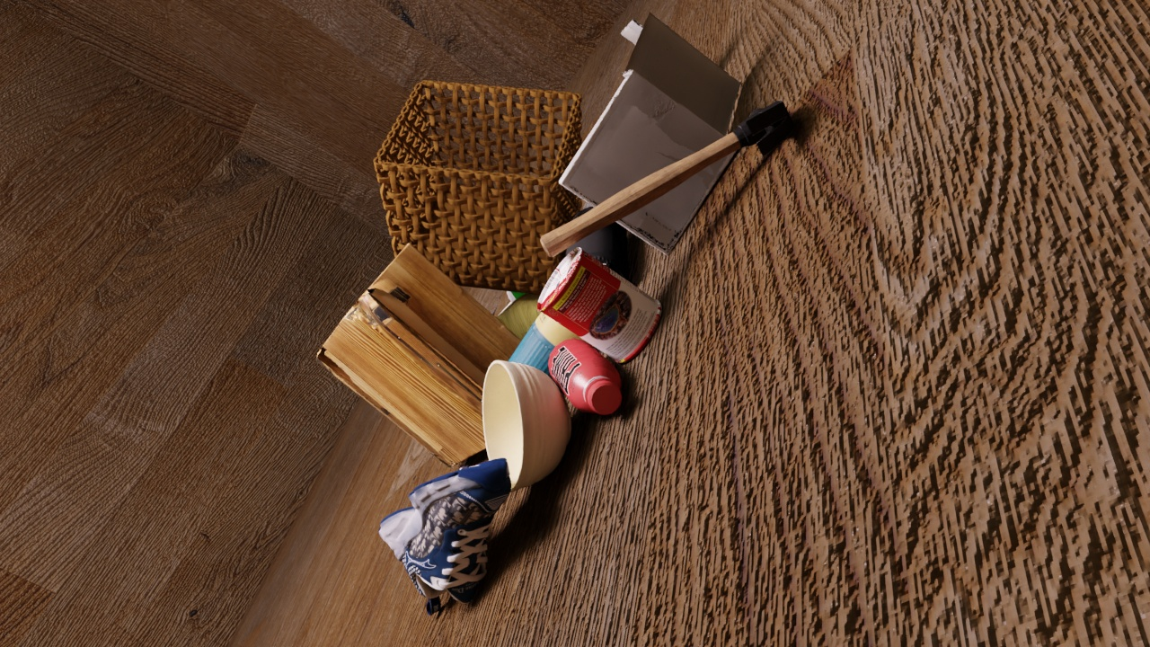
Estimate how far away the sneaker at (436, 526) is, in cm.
94.1
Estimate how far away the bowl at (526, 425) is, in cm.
95.4
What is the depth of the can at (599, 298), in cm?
94.5
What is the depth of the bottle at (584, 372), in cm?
92.8
